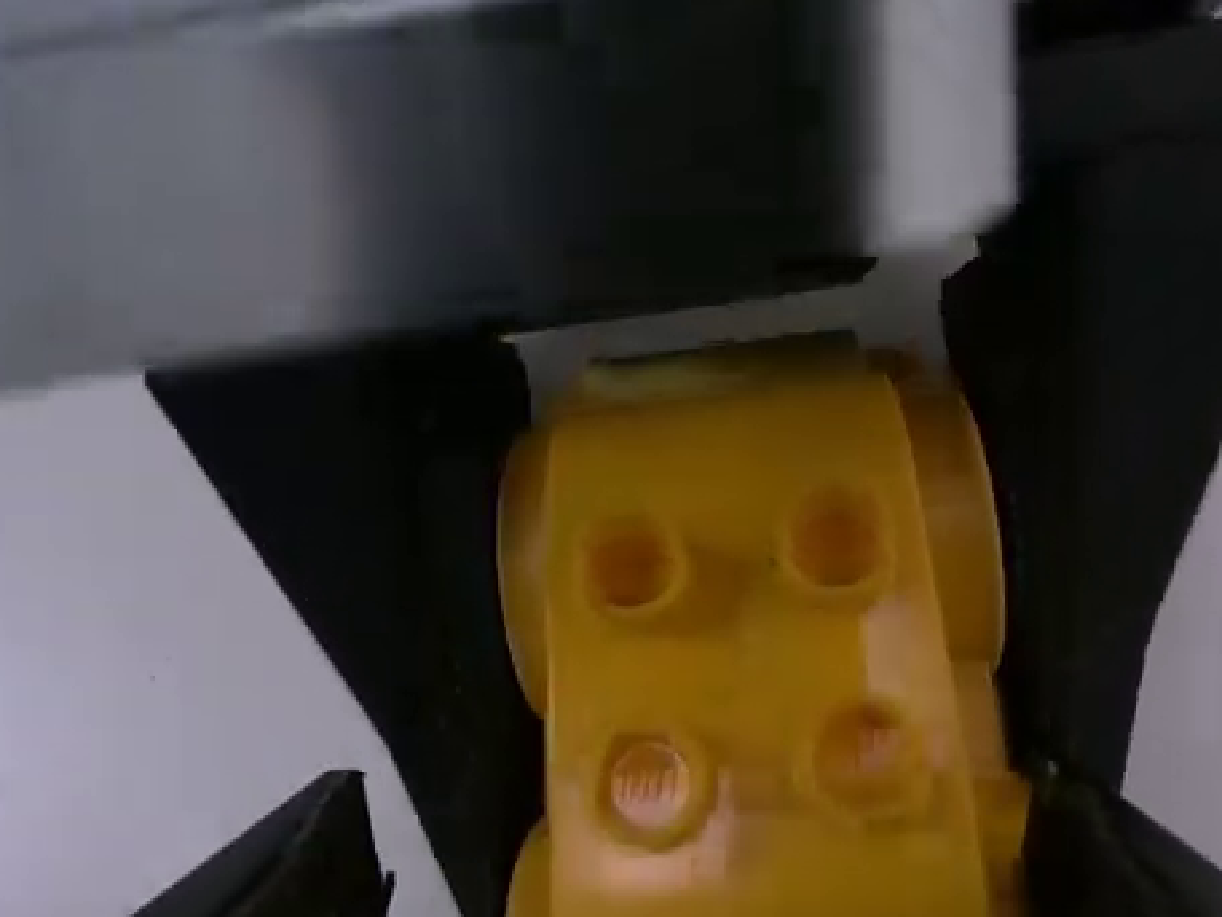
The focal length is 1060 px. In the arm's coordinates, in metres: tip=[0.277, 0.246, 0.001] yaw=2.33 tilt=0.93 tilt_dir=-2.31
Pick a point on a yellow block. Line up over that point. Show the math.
Yellow block: pixel (746, 671)
Where the gripper would land: (702, 826)
Error right in the image ≈ 0.006 m
Error up in the image ≈ 0.011 m
Image right, in the arm's axes = (cos(yaw), sin(yaw)) = (cos(2.33), sin(2.33)) = (-0.688, 0.725)
Image up, in the arm's axes = (-sin(yaw), cos(yaw)) = (-0.725, -0.688)
Move = error right · image right + error up · image up = 0.006 · (-0.688, 0.725) + 0.011 · (-0.725, -0.688) = (-0.012, -0.003) m
Goal = tip + move = (0.277, 0.246) + (-0.012, -0.003) = (0.265, 0.243) m
Length of the move = √((-0.012)² + (-0.003)²) = 0.012 m
Lined up to begin with (within 0.02 m)? 0.012 < 0.02, so yes
